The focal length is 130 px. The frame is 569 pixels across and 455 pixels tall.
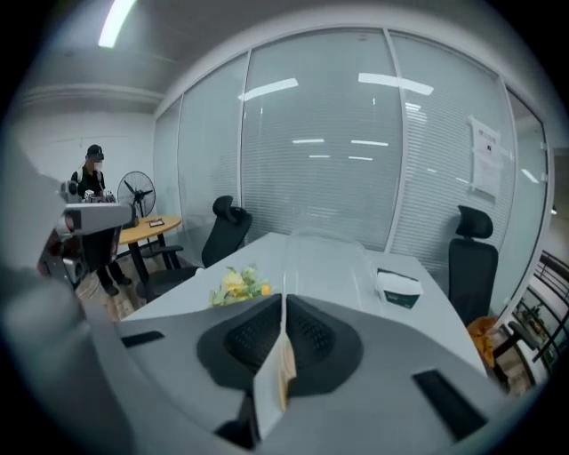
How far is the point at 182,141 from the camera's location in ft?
3.85

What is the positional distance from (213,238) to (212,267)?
1.875ft

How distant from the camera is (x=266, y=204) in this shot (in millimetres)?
966

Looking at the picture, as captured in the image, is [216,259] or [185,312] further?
[216,259]

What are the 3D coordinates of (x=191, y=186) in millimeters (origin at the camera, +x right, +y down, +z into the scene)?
(-1043, -465, 1265)

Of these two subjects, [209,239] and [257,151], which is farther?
[209,239]

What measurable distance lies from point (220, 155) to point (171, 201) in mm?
1229

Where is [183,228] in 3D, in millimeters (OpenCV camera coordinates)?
(-1392, 7, 1562)

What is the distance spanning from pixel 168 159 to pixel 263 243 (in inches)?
75.11

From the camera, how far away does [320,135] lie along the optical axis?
69.2 centimetres

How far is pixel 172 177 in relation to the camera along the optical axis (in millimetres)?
1417

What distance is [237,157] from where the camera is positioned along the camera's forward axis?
94.4cm

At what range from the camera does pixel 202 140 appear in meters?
1.05

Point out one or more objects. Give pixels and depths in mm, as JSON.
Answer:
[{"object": "flowers", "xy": [236, 285], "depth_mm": 330}, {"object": "table", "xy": [190, 298], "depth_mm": 348}, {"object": "box", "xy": [396, 287], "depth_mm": 327}]

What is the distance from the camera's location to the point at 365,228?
736 millimetres

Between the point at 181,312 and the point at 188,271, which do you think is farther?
the point at 188,271

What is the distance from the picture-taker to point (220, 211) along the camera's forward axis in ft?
3.00

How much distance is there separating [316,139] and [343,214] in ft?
1.58
